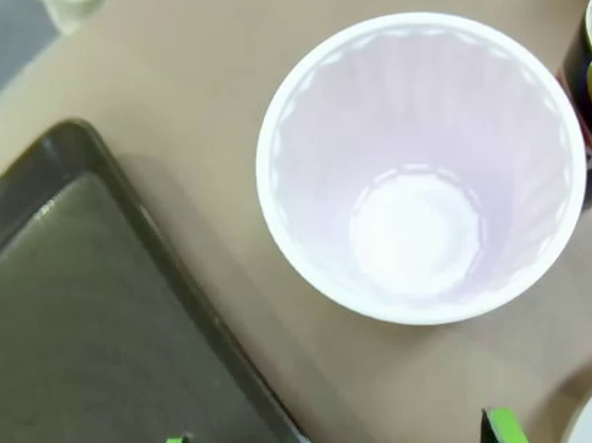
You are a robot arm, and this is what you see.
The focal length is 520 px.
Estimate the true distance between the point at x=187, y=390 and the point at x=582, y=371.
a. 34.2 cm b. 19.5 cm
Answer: b
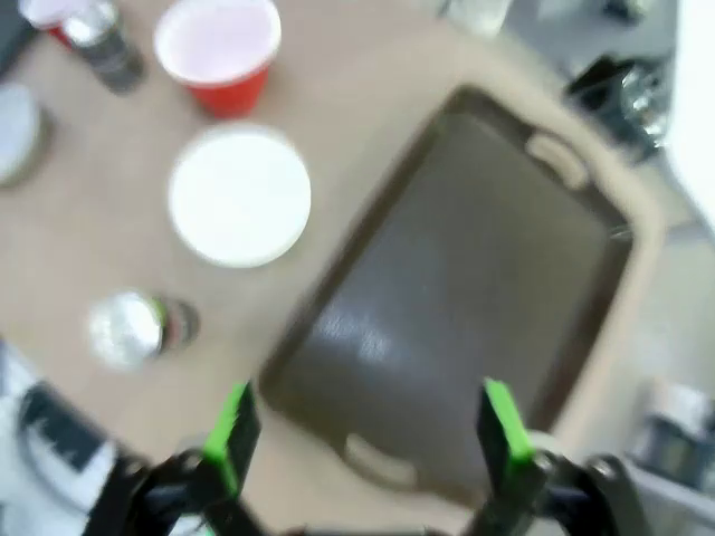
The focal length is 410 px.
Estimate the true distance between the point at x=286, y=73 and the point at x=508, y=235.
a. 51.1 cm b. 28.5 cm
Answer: b
